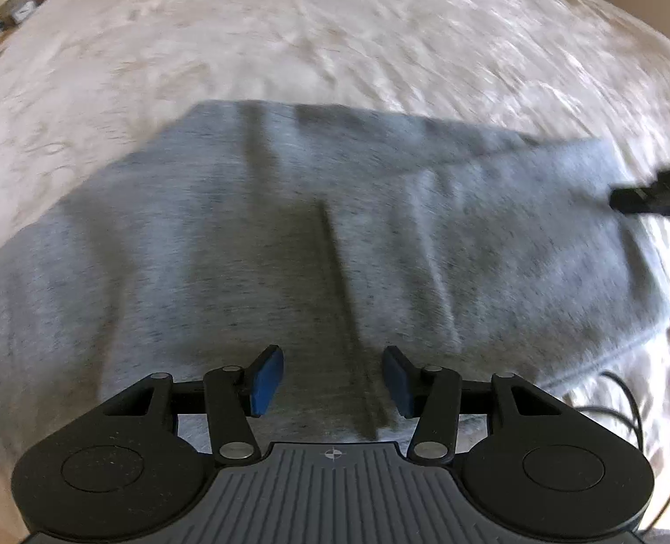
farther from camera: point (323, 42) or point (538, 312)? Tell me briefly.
Point (323, 42), by depth.
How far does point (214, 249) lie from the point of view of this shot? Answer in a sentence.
The depth is 171 millimeters.
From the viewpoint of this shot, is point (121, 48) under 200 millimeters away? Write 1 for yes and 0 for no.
0
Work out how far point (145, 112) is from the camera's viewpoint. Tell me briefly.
Roughly 221 millimeters from the viewpoint.
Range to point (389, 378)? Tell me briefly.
Maybe 120 millimeters.
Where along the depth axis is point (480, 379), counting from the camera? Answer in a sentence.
I'd say 145 millimeters.
